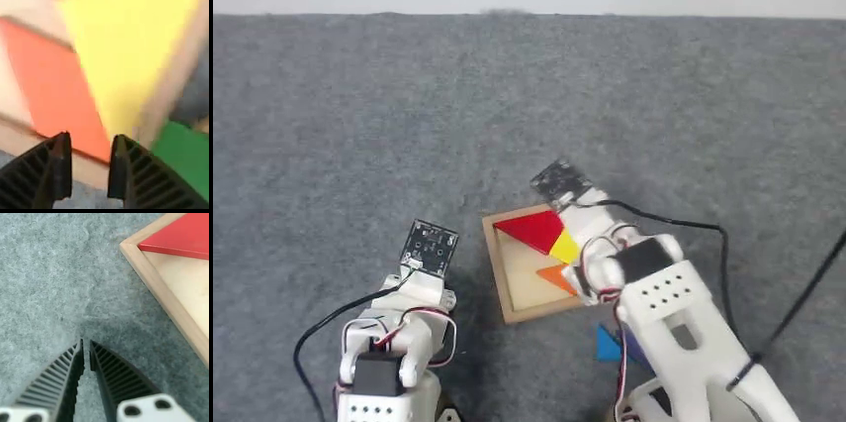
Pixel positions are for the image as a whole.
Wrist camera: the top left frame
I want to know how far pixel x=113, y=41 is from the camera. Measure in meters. 0.158 m
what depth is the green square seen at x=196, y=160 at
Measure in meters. 0.170 m
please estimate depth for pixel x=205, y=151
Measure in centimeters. 17.0 cm
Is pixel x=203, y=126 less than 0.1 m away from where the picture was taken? nope
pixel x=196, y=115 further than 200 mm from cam nope
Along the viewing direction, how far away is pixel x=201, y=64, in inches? 6.6 in
